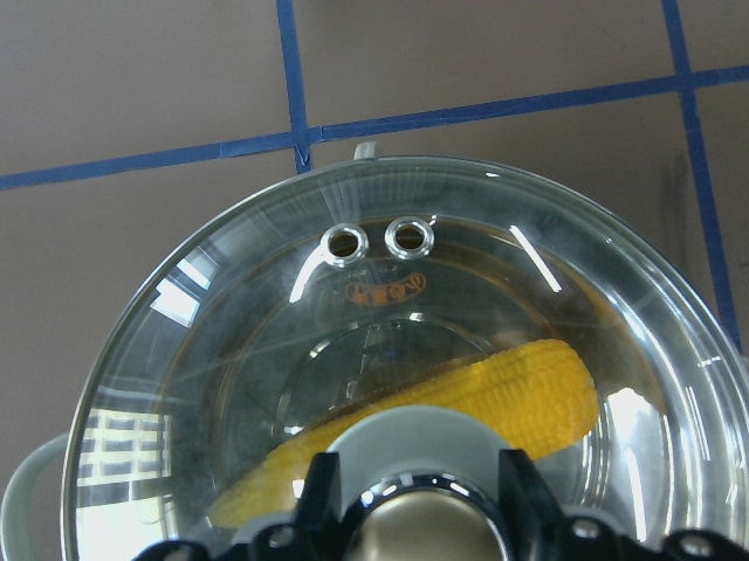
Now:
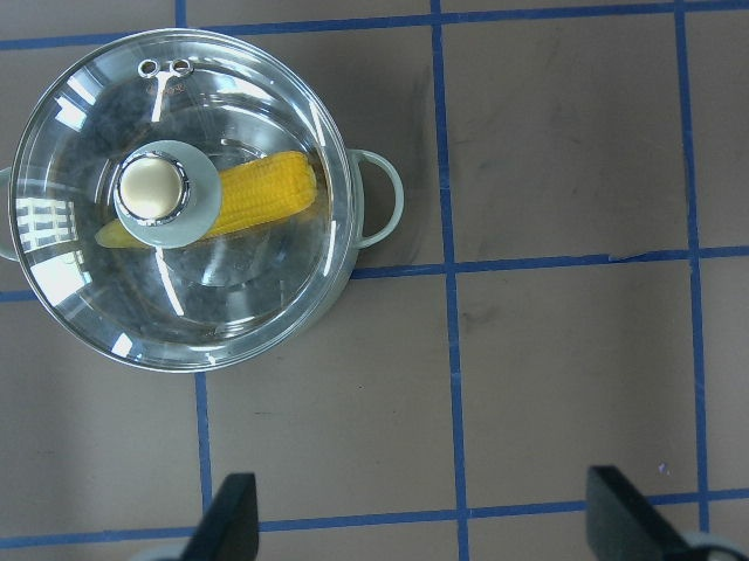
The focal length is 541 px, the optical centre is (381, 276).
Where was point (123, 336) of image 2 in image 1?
out of view
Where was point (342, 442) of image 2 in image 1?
out of view
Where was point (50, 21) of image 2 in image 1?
[99, 137]
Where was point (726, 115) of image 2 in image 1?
out of view
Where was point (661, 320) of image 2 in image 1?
out of view
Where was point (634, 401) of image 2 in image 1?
out of view
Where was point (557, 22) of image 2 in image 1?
out of view
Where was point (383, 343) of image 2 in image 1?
out of view
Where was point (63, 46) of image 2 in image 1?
[121, 172]
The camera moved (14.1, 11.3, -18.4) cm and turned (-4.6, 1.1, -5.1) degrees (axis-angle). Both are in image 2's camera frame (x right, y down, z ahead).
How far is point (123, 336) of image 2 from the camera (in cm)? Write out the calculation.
In image 1: out of view, so can't triangulate
Depth by eye ≈ 38.9 cm
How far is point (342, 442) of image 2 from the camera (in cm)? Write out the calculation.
In image 1: out of view, so can't triangulate
Depth by eye ≈ 51.9 cm
